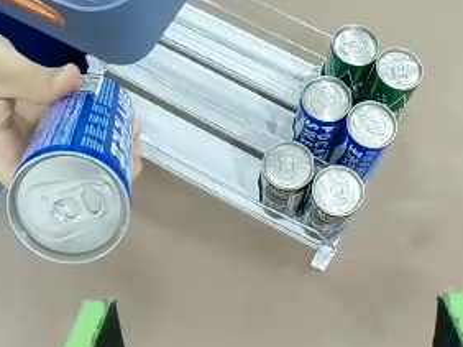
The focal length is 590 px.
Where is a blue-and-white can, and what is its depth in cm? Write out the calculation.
Position in the image: (370, 127)
Endpoints: (344, 126), (385, 147)
Size in pixels = sqrt((385 - 344)^2 + (147 - 126)^2) = 46 px
True size ≈ 4.6 cm
Depth = focal length * true size / size in pixels = 590 * 4.6 / 46 = 59.0 cm
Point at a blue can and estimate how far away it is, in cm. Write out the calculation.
Position in the image: (322, 109)
Endpoints: (299, 107), (342, 124)
Size in pixels = sqrt((342 - 299)^2 + (124 - 107)^2) = 46 px
True size ≈ 4.6 cm
Depth = focal length * true size / size in pixels = 590 * 4.6 / 46 = 59.0 cm
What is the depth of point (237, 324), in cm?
63.1
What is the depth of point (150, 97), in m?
0.734
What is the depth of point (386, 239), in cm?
68.5
